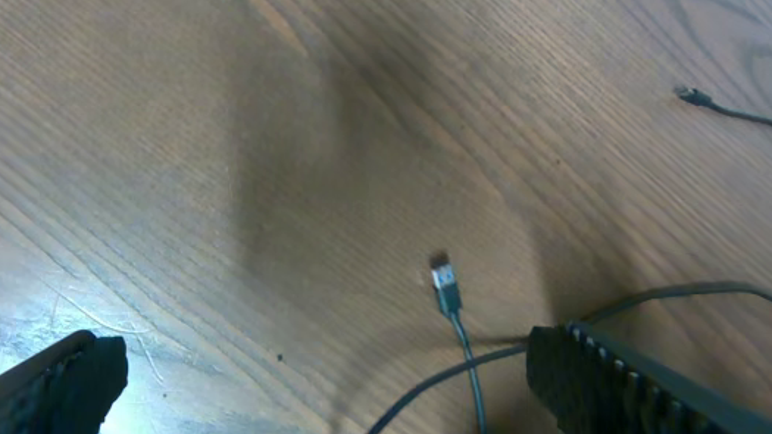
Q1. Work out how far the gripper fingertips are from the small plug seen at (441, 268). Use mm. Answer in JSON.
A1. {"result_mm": 219}

